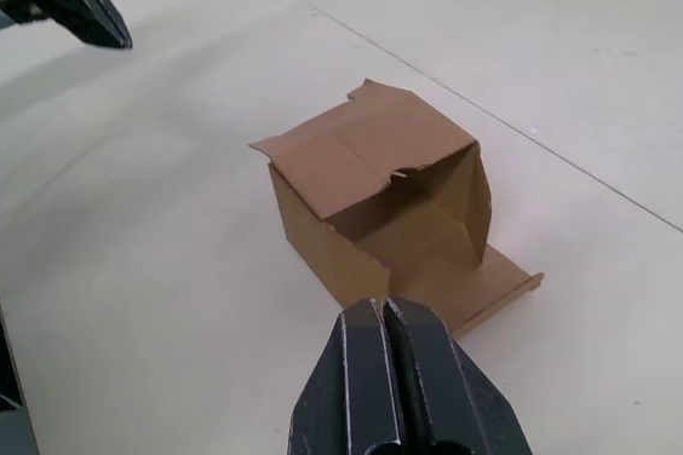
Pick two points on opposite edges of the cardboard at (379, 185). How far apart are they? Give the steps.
Actual size ≈ 15.2 cm
Edge pixels: (335, 106), (462, 331)
Size in the image = √((462 − 335)² + (331 − 106)²) = 258 px
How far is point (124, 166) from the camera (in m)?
0.382
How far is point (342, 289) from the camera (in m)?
0.261
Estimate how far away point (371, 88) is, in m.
0.294
